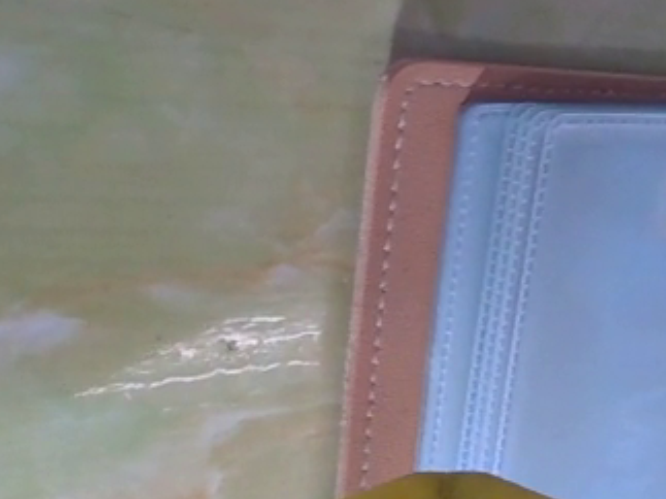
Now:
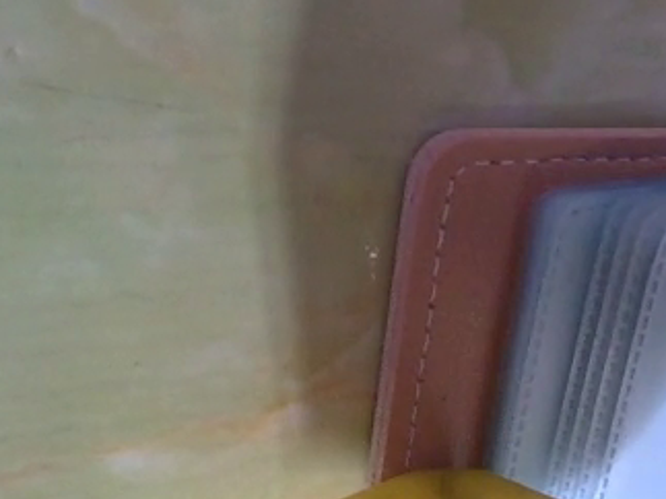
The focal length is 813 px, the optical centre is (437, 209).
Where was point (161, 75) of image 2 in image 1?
[190, 10]
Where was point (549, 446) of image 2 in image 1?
[478, 311]
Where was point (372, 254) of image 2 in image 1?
[337, 151]
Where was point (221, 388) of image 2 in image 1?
[229, 243]
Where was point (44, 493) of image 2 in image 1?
[105, 308]
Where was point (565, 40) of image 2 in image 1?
[475, 1]
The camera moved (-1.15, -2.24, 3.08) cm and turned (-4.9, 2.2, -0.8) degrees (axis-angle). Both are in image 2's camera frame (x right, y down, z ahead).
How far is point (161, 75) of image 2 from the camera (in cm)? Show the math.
In image 1: (190, 10)
Lens distortion: small
With the camera's turn undone = (190, 10) rotated by (4.9, -2.2, 0.8) degrees = (152, -72)
Parallax in y = -72 - 75 = -147 px
Pixels from centre = -72 - 209 = -281 px
Depth = (focal length × move down - pixels from centre × move ahead) / parallax = (813 × (-2.24) - (-281) × 3.08) / (-147) = (-1821.12 - (-865.48)) / (-147) = -955.64 / (-147) = 6.5 cm
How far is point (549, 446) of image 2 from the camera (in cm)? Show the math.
In image 1: (478, 311)
Lens distortion: small
With the camera's turn undone = (478, 311) rotated by (4.9, -2.2, 0.8) degrees = (446, 241)
Parallax in y = 241 - 446 = -205 px
Pixels from centre = 241 - 209 = 32 px
Depth = (focal length × move down - pixels from centre × move ahead) / parallax = (813 × (-2.24) - 32 × 3.08) / (-205) = (-1821.12 - 98.56) / (-205) = -1919.68 / (-205) = 9.4 cm
